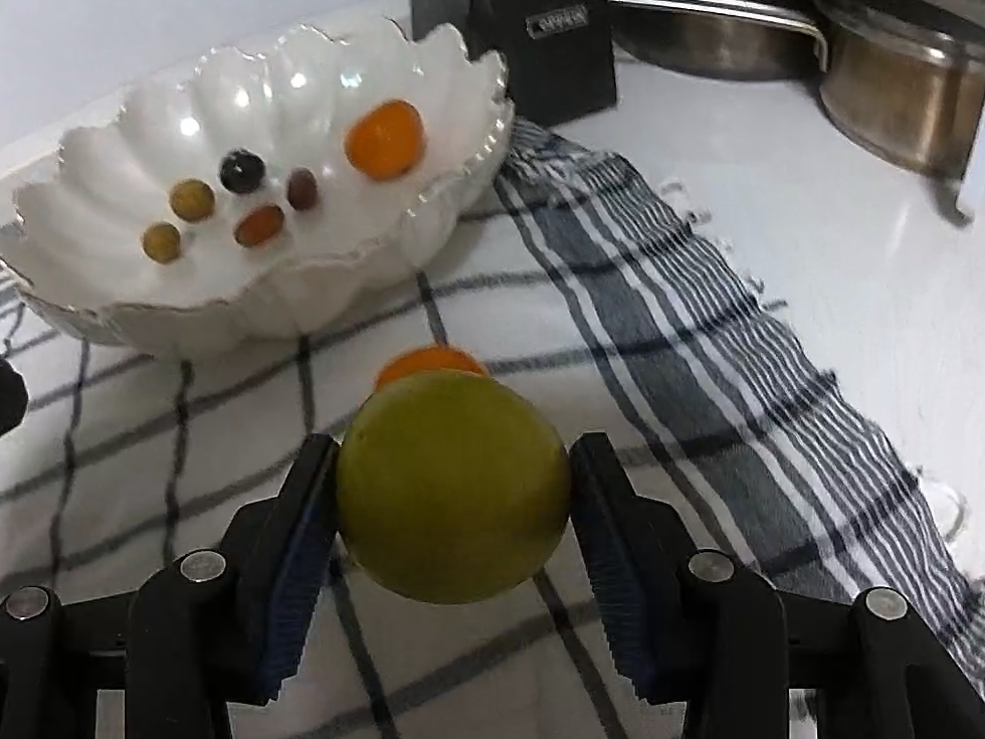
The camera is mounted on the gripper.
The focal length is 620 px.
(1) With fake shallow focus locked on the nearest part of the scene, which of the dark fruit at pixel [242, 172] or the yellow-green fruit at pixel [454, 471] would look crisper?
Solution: The yellow-green fruit
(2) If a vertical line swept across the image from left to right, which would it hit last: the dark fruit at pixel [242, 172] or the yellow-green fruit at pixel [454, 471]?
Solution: The yellow-green fruit
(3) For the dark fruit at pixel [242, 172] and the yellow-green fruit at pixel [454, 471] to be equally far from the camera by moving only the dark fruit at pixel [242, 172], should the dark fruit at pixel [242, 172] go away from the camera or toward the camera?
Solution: Toward the camera
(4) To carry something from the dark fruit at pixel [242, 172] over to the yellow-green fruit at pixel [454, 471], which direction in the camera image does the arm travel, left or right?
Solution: Right
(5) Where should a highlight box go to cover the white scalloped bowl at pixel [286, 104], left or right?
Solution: Left
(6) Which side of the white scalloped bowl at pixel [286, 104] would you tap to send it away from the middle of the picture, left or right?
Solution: Right
